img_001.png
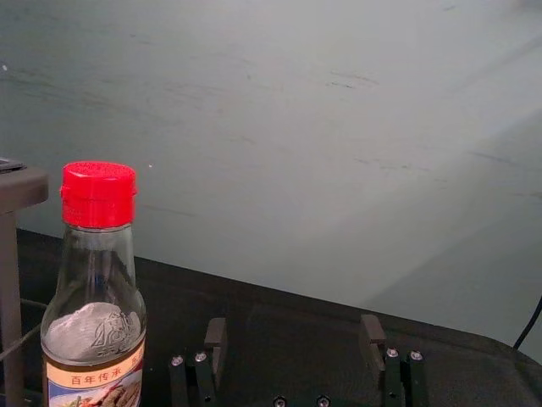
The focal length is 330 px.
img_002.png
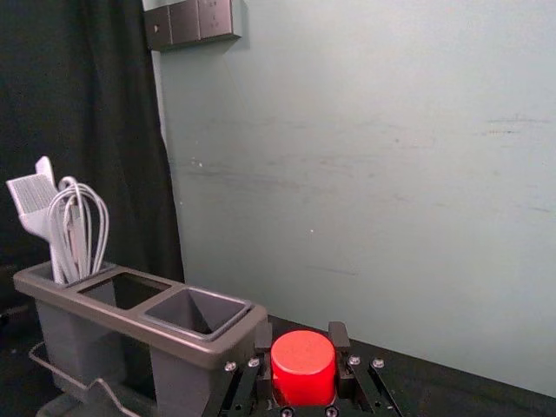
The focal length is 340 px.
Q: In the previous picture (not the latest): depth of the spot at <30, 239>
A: 62.6 cm
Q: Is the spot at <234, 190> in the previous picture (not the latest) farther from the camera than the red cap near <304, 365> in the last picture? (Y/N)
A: Y
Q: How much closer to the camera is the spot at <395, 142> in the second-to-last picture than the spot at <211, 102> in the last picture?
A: 21.8 cm
